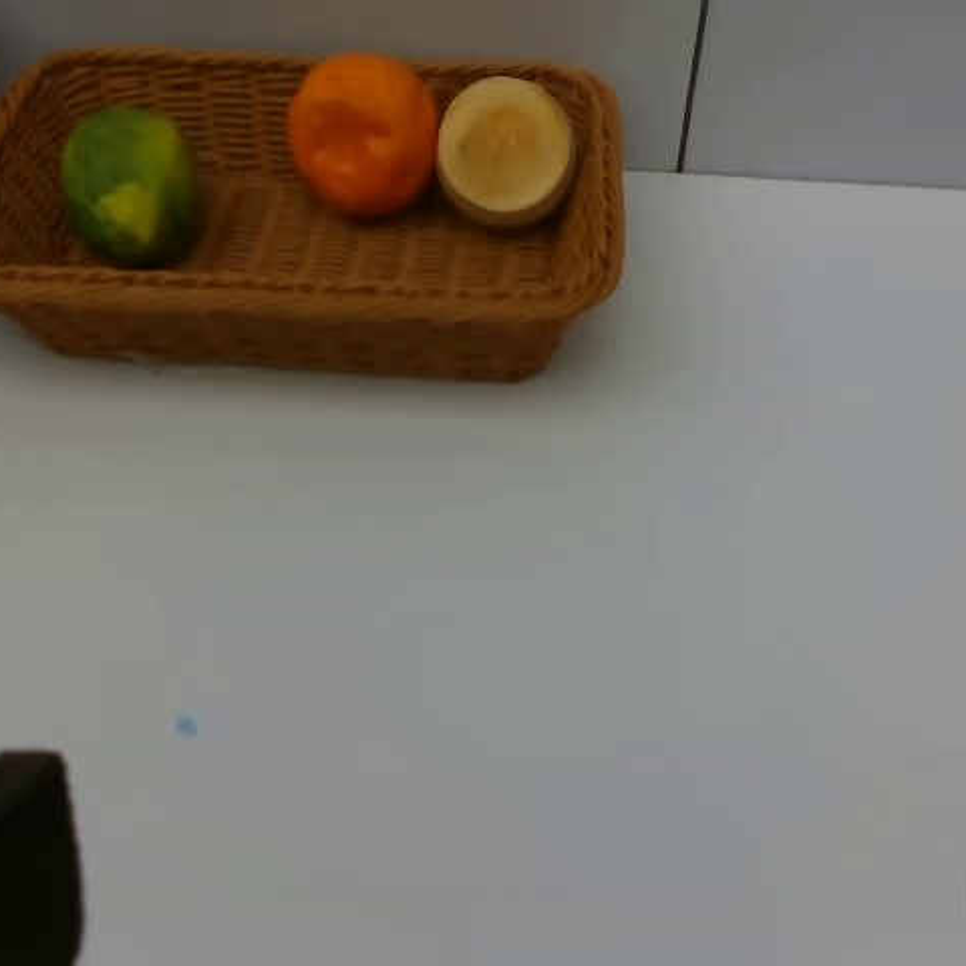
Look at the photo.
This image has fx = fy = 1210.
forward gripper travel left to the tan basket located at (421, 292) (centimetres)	38.1
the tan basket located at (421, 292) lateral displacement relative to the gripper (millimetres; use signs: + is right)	-29
